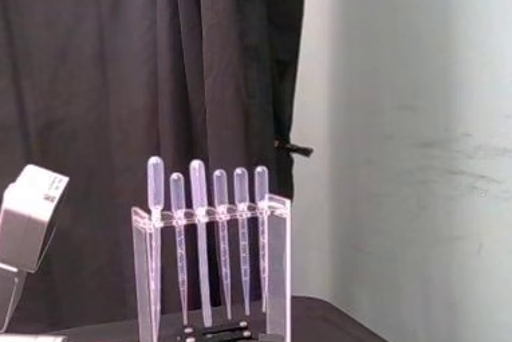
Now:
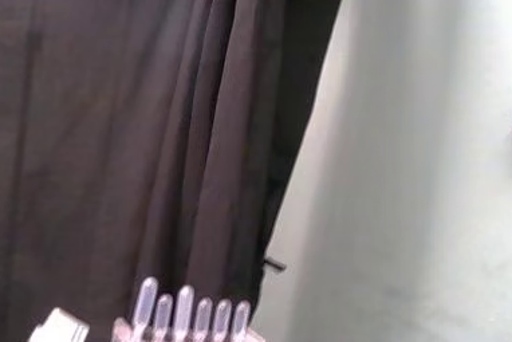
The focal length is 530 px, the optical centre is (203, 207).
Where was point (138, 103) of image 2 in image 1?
[124, 13]
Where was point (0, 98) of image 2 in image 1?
out of view
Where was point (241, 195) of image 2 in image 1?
[246, 75]
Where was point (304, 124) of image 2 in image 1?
out of view
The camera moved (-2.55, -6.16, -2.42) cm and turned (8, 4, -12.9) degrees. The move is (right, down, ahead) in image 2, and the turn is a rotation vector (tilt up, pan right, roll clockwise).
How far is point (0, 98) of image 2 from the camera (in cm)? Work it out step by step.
Same point in image 1: out of view, so can't triangulate
Depth ≈ 117.2 cm
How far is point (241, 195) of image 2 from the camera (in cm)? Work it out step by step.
Same point in image 1: (246, 75)
Lens distortion: small
With the camera's turn undone = (246, 75) rotated by (-8, -4, 12.9) degrees = (228, 160)
Shift in y = 160 - 195 = -35 px
Pixels from centre = 160 - 207 = -47 px
Depth = (focal length · move down - pixels from centre · move ahead) / shift = (530 · (-6.16) - (-47) · (-2.42)) / (-35) = (-3264.8 - 113.74) / (-35) = -3378.54 / (-35) = 96.5 cm
